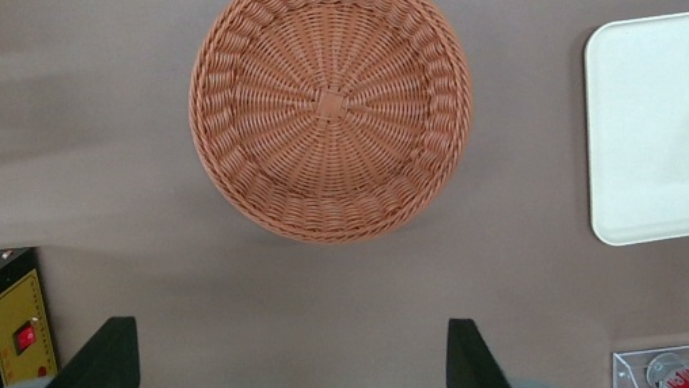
Q1. Sideways adjustment for the basket located at <330, 99> in cm? Digits only. Use signs: + is right.
A1. 0.8

Q2. How far does the basket located at <330, 99> lie from the point of view of this shot in cm? Digits only.
A2. 58.5

Q3. Is moving up or moving down in the wrist cam view what aims the gripper at the basket located at <330, 99>?
A3. up

